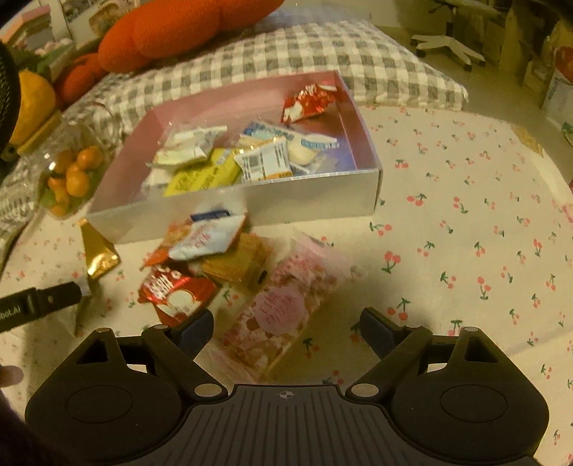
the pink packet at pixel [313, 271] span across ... 1.3 inches
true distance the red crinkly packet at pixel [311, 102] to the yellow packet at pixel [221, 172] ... 5.3 inches
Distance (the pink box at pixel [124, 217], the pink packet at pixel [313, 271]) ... 6.4 inches
